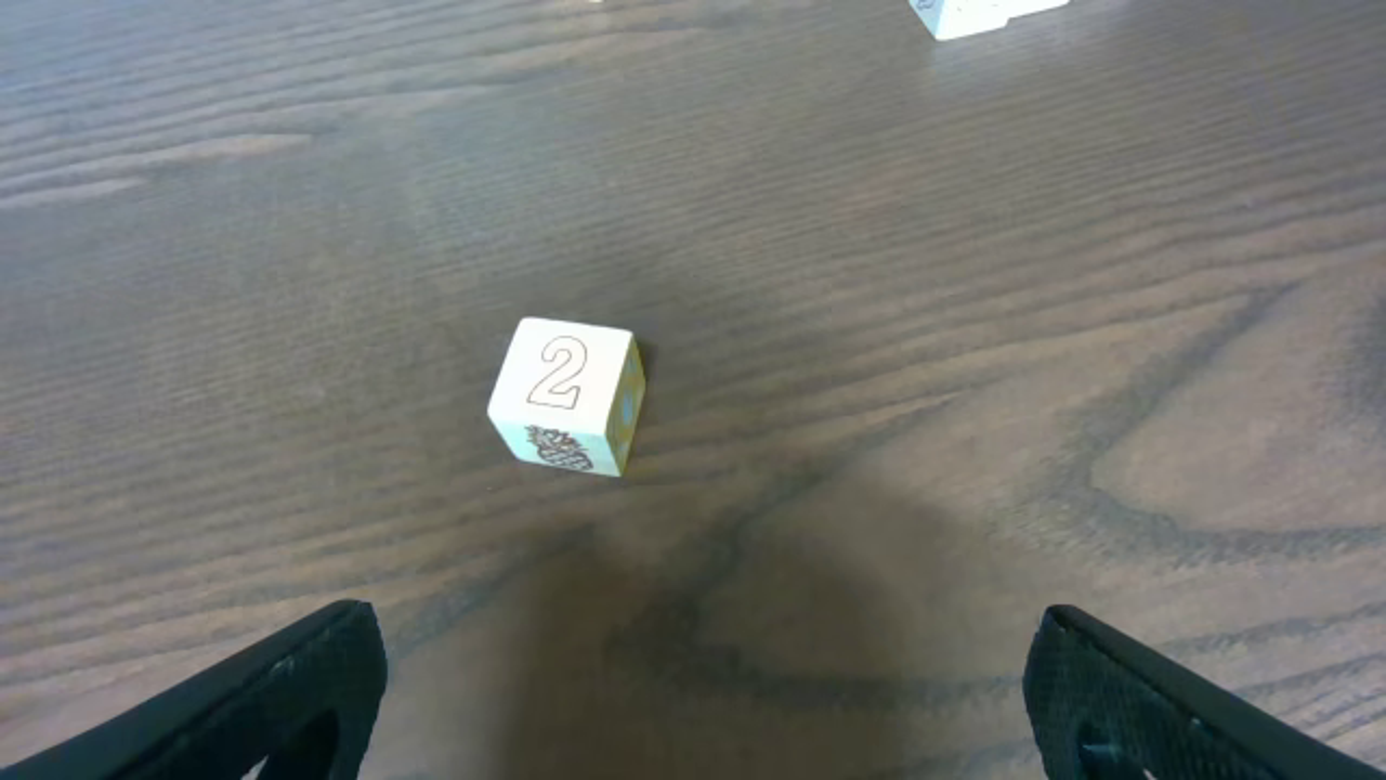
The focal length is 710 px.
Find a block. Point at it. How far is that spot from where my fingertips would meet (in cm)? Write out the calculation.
Where the fingertips would meet: pixel (691, 639), depth: about 9.5 cm
Block: pixel (570, 382), depth: about 17.4 cm
Forward = object depth - fingertip depth = 17.4 - 9.5 = 7.9 cm
Right of the fingertips: about -3.1 cm
Down from the fingertips: about -3.6 cm
Distance = sqrt(forward^2 + right^2 + down^2) = sqrt(7.9^2 + (-3.1)^2 + (-3.6)^2) = 9.2 cm
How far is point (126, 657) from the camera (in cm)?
17.7
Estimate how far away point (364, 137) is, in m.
0.262
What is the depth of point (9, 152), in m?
0.269
